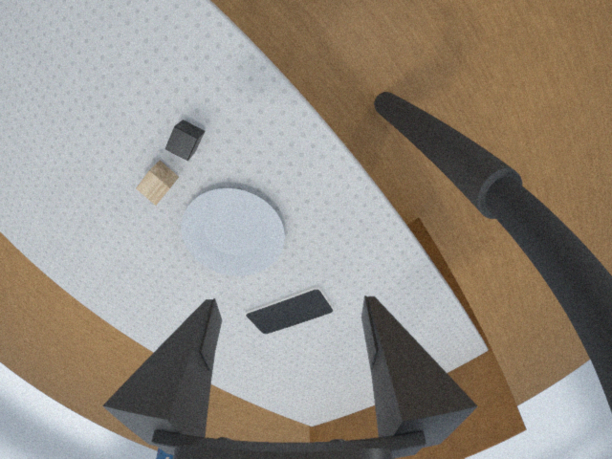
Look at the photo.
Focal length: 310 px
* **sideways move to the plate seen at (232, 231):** Left by 9.7 cm.
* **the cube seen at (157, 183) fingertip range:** 29.9 cm.
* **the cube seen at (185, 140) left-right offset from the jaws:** Left by 13.4 cm.
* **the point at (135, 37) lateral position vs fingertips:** Left by 20.1 cm.
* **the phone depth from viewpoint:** 54.1 cm.
